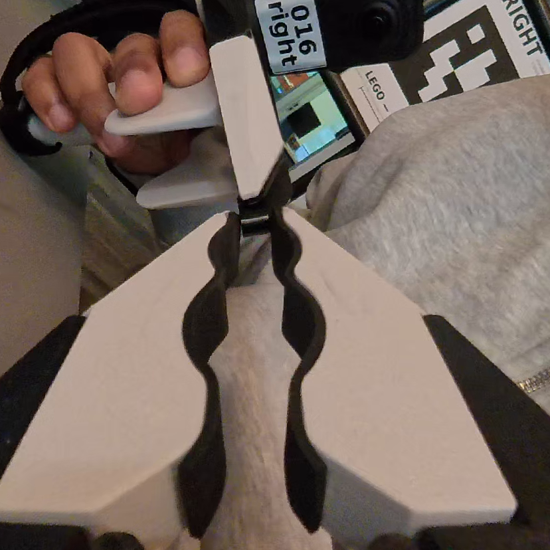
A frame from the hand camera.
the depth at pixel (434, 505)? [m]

Approximately 0.066 m.

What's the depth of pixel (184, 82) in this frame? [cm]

Approximately 19.4 cm.

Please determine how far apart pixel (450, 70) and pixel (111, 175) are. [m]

Approximately 0.591 m.

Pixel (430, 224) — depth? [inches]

Approximately 11.0 in.

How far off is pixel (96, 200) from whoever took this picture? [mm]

Approximately 313 mm.

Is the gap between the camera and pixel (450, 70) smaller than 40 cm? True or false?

False.

